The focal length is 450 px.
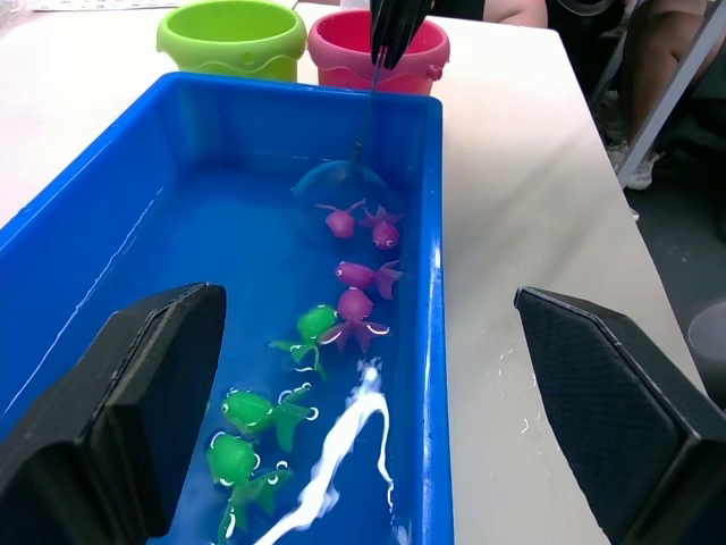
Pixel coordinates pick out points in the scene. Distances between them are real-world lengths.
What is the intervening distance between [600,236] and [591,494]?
0.980ft

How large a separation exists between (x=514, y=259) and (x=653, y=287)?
9.4cm

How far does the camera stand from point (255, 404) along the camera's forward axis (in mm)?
191

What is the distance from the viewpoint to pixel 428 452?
13.9 centimetres

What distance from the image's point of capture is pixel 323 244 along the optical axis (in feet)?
0.902

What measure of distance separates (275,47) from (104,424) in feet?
1.085

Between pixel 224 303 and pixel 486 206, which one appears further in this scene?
pixel 486 206

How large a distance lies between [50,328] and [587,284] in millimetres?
309

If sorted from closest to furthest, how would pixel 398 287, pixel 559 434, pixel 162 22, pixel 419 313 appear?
pixel 559 434
pixel 419 313
pixel 398 287
pixel 162 22

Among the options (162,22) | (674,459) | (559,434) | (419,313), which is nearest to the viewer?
(674,459)

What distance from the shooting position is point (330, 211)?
298mm

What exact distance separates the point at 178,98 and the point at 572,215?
29.9 cm

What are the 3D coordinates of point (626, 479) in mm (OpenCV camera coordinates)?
(38, 30, 63)

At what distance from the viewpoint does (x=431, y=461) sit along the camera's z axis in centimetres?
13.7

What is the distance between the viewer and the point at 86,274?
232 millimetres

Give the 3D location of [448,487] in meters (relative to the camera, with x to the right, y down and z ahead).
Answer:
(0.026, 0.064, 0.133)

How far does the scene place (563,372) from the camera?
8.1 centimetres

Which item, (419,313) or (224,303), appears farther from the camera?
(419,313)

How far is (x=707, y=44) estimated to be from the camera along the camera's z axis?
0.867 m

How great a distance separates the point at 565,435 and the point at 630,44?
4.160 feet

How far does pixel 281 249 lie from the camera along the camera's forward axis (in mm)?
271

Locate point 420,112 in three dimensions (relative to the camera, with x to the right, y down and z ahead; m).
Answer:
(0.039, -0.105, 0.293)
